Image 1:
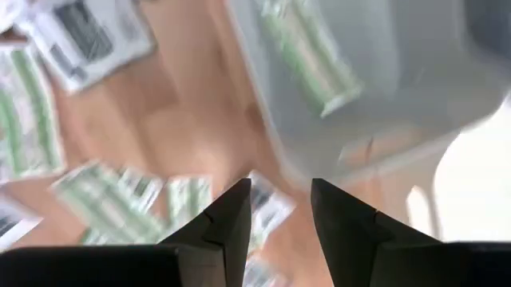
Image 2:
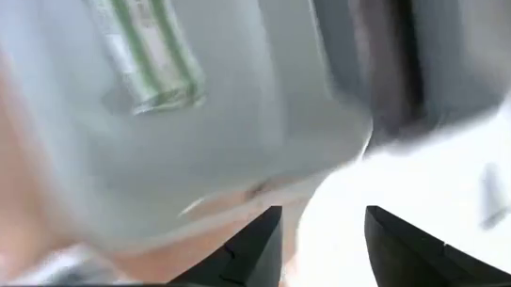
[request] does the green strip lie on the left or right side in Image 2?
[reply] Left.
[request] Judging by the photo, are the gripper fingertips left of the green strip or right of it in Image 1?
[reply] Right.
